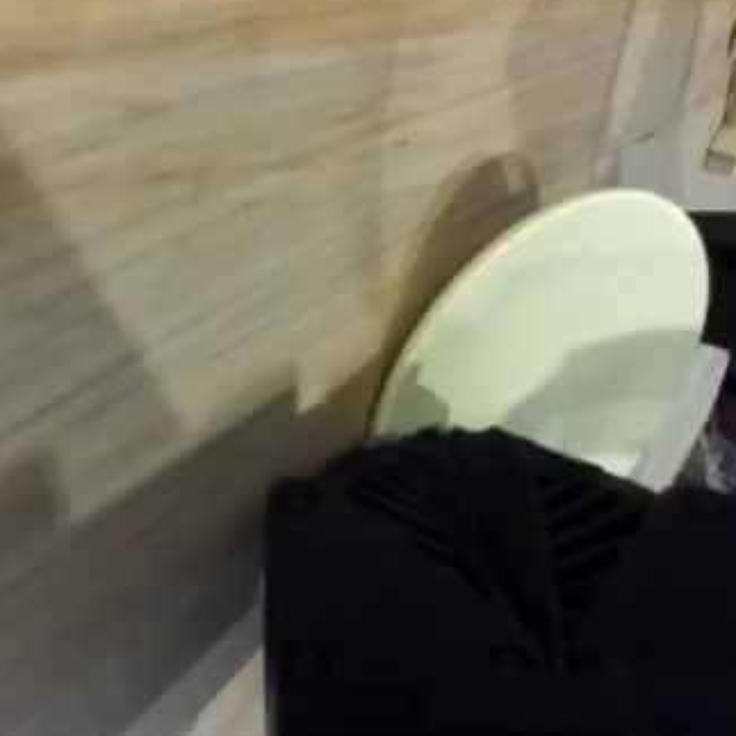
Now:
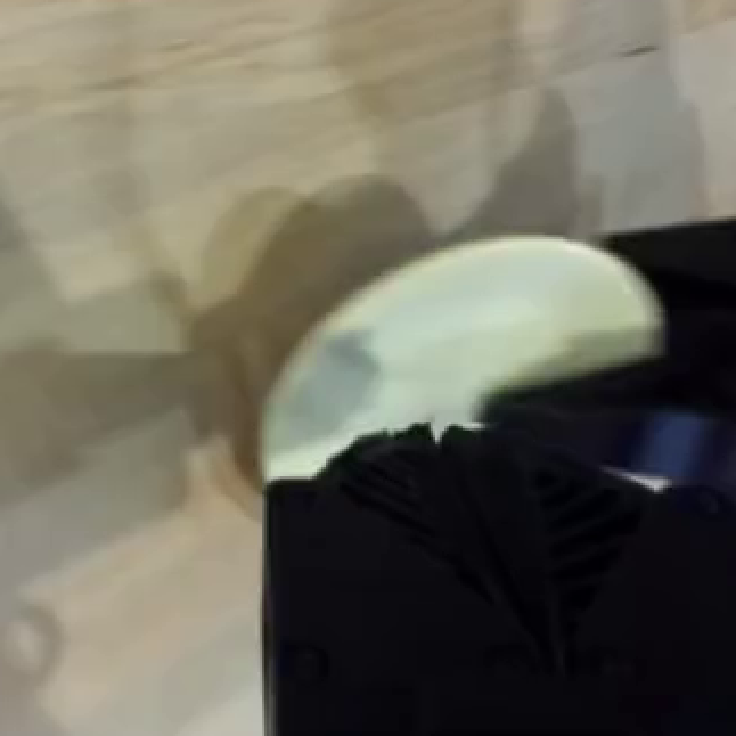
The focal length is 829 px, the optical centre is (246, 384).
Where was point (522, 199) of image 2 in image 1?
hidden
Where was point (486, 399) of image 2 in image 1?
hidden
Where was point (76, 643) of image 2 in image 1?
out of view
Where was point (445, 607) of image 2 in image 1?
on the gripper
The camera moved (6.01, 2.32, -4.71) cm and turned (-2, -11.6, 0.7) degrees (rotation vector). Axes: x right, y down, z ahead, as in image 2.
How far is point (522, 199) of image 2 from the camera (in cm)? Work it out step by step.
In image 1: hidden, so can't triangulate
Depth ≈ 30.9 cm
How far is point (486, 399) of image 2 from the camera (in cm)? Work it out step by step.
In image 1: hidden, so can't triangulate
Depth ≈ 23.1 cm
